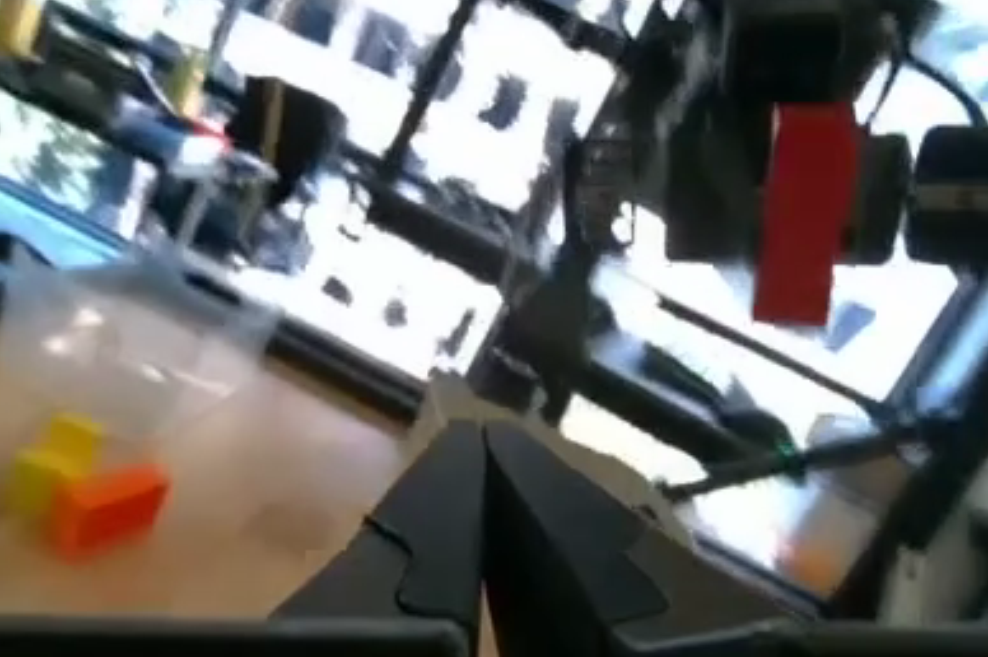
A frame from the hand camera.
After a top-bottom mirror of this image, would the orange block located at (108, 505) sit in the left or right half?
left

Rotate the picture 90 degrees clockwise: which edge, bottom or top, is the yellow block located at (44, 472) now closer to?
top

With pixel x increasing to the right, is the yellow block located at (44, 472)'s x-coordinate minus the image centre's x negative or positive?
negative

